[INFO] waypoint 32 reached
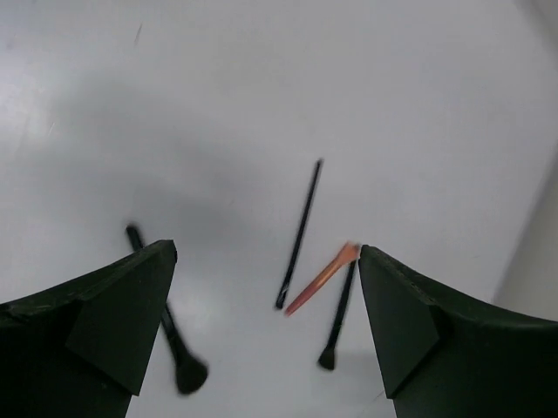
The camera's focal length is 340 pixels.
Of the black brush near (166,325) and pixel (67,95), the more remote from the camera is the black brush near (166,325).
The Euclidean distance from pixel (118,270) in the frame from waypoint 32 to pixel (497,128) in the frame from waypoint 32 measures 60 cm.
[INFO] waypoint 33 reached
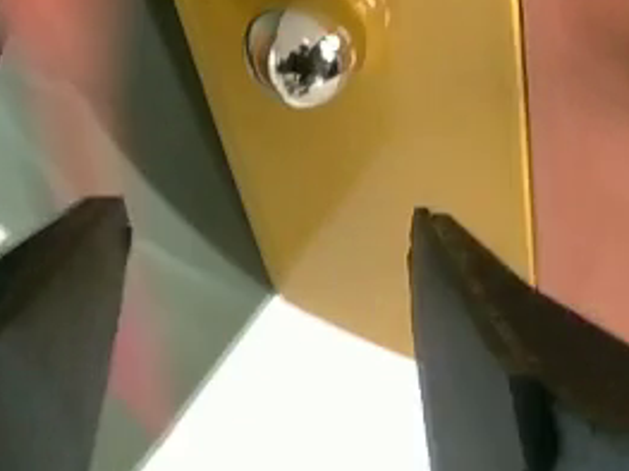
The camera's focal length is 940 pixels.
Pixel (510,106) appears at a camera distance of 17 cm.
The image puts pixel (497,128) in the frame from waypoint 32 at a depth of 54 cm.
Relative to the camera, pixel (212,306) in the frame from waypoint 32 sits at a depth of 35 cm.
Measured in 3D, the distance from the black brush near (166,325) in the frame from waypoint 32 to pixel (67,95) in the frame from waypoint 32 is 21 cm.
